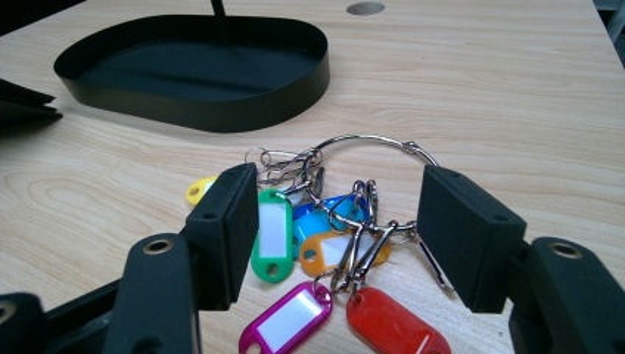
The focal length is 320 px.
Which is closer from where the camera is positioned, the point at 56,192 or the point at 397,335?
the point at 397,335

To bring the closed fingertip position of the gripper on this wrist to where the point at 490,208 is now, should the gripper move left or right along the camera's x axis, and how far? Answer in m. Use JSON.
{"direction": "right", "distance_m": 0.033}

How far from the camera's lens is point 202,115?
250 mm

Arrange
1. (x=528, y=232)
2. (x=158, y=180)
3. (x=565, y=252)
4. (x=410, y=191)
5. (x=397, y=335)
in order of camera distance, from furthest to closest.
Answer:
(x=158, y=180), (x=410, y=191), (x=528, y=232), (x=397, y=335), (x=565, y=252)

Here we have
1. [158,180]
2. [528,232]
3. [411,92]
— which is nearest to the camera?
[528,232]

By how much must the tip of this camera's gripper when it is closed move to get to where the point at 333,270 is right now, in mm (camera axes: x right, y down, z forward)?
(1, 37, 37)

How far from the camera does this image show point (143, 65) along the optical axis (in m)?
0.363

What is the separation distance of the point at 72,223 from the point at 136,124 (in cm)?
10.6

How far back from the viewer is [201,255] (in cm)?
7.2

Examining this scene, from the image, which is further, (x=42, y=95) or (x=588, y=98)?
(x=42, y=95)

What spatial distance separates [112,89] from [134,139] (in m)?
0.050

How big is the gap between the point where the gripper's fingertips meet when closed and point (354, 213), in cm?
6.6

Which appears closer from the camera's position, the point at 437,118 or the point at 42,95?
the point at 437,118

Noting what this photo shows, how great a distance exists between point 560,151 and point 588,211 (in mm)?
50

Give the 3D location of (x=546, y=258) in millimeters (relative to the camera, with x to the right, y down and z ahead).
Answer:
(46, 16, 63)

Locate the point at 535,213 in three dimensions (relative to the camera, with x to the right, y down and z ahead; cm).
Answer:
(12.3, 2.0, 17.5)

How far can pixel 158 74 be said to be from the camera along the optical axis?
13.48 inches

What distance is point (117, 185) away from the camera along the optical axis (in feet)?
0.747

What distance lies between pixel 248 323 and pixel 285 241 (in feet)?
0.138

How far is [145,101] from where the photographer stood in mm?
266

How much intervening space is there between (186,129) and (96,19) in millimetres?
390

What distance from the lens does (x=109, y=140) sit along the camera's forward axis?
26.8cm

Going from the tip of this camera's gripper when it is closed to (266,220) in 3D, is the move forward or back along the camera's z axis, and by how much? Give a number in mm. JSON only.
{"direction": "forward", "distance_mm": 55}

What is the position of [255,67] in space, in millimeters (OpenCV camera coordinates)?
(-58, -112, 328)

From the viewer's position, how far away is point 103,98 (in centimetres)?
28.9

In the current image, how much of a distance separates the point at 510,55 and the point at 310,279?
28.3cm

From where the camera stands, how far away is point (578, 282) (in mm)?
57
